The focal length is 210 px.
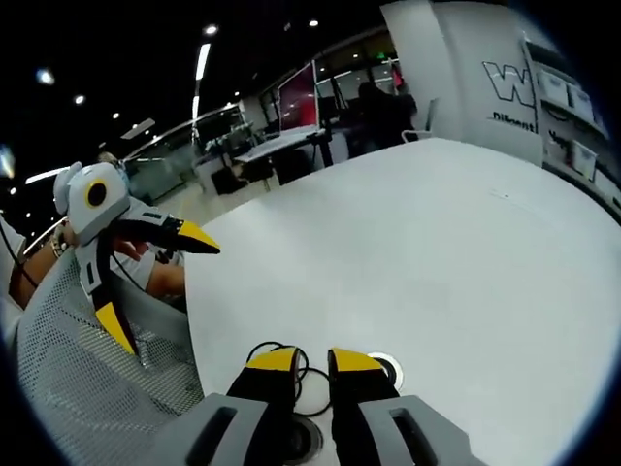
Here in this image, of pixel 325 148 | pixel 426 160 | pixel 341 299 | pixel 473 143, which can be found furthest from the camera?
pixel 473 143

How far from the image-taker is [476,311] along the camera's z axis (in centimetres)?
14.6

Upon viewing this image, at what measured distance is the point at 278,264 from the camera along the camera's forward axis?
0.274 meters

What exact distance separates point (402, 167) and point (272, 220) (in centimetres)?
38.2

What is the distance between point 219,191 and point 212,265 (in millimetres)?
3560

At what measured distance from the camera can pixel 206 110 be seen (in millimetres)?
3548

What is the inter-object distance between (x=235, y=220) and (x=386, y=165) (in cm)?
43.4

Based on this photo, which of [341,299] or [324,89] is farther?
[324,89]

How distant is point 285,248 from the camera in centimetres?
30.2

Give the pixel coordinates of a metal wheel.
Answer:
[301,439]

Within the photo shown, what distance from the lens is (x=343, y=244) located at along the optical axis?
0.279 m

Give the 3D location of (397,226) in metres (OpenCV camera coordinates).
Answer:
(0.124, -0.029, 0.285)

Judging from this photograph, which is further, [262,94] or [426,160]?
[262,94]

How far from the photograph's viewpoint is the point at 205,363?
16.6cm

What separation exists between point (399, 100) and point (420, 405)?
2.341 meters

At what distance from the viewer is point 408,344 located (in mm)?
148

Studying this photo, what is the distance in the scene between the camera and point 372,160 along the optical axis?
1.962 feet

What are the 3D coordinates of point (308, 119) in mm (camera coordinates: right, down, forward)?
(-16, -402, 564)
